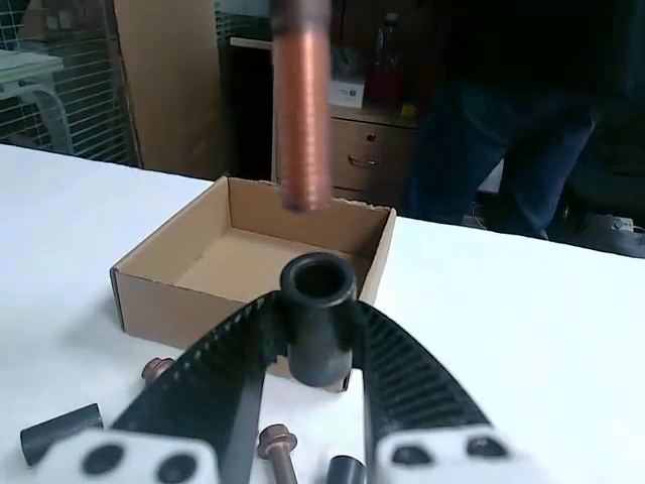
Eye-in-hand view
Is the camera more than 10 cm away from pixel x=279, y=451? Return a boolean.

True

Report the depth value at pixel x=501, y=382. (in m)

About 0.285 m.

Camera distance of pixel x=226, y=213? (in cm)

About 40.0 cm.

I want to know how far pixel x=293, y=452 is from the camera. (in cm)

About 23.4 cm.

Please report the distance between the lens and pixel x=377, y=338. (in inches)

About 4.5 in.

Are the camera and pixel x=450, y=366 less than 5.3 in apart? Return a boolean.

False

